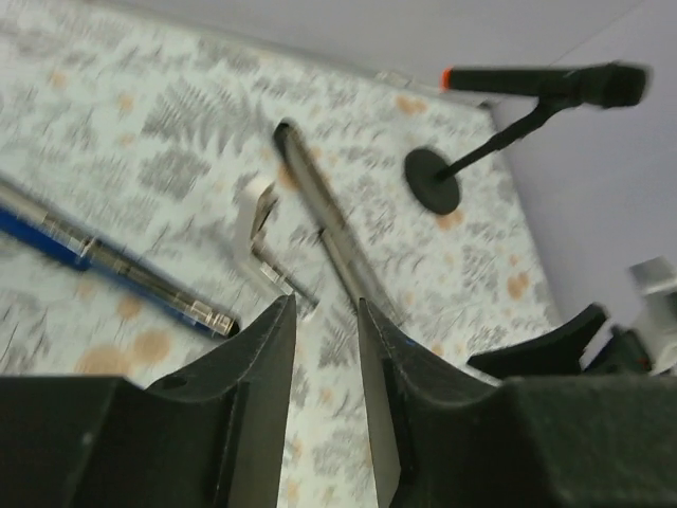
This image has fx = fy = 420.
Measured from the camera, pixel column 188, row 96 is 456 mm away.
In the real scene, pixel column 306, row 252 and pixel column 477, row 247 are separated by 329 mm, point to point.
From where the picture was taken, pixel column 86, row 24 is about 415 mm away.
The range from the camera to pixel column 307, row 87 is 566 mm.
Seen from the camera, pixel column 330, row 178 lies at a depth of 537 mm.
The distance from the camera to pixel column 306, row 252 is 478 mm.
Of pixel column 477, row 247 and pixel column 211, row 179, the lower depth value goes to pixel column 211, row 179.
The actual distance between pixel column 86, row 24 and pixel column 211, row 179 is close to 196 mm.
